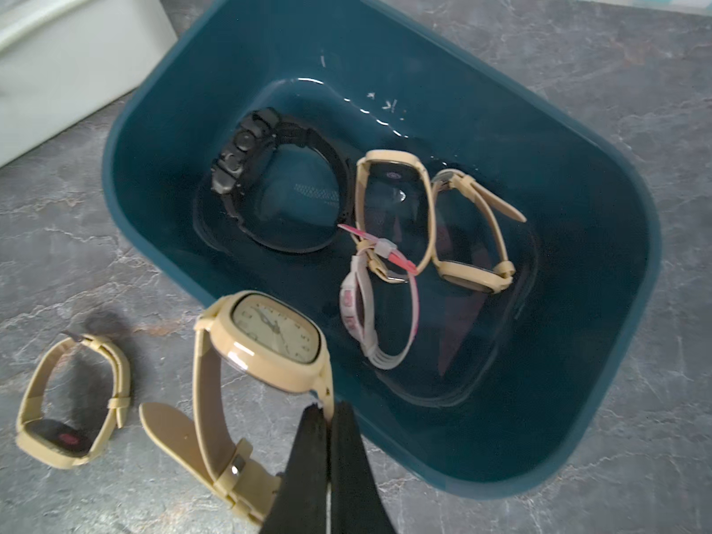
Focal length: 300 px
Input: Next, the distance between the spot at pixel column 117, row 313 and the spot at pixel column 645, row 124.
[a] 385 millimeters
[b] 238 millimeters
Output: a
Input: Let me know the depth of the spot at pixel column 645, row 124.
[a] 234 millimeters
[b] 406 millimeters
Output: a
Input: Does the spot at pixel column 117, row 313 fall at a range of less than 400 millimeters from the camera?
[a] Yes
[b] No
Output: a
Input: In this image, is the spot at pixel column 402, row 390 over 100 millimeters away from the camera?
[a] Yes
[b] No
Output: a
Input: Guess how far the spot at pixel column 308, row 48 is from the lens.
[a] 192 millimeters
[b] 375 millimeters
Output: a
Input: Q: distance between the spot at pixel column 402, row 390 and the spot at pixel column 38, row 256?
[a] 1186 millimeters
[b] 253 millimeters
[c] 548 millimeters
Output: b
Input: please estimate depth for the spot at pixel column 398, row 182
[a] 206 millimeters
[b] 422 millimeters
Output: a
